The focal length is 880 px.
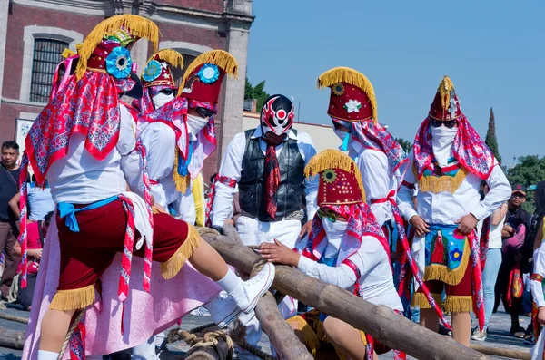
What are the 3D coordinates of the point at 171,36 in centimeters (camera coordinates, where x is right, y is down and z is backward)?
(-355, -503, -3091)

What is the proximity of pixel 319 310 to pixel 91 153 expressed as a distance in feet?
5.76

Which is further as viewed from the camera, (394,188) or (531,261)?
(531,261)

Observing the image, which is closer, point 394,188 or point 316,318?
point 316,318

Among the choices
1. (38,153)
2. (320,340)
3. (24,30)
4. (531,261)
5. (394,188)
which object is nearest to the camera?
(38,153)

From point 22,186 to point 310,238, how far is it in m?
2.02

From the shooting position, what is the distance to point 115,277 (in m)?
5.54

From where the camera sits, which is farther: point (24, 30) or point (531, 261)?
point (24, 30)

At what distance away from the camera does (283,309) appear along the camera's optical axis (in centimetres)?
689

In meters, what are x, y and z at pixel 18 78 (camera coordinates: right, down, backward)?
(-8.49, -3.40, -29.52)

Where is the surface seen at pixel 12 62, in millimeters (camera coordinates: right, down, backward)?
(-8663, -3931, -29375)

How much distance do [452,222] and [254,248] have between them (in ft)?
6.29

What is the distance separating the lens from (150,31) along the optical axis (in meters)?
5.64

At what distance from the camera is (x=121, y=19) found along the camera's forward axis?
550cm

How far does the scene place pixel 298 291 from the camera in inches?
221

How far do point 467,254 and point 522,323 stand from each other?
5.83 meters

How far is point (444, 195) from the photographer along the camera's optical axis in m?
7.40

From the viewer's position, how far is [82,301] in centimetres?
518

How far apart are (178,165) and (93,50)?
205cm

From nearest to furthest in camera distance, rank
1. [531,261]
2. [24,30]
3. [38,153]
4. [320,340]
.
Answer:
[38,153]
[320,340]
[531,261]
[24,30]

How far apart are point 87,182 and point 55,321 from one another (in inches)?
32.8

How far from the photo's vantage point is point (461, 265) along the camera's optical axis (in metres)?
7.23

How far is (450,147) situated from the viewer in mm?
7520
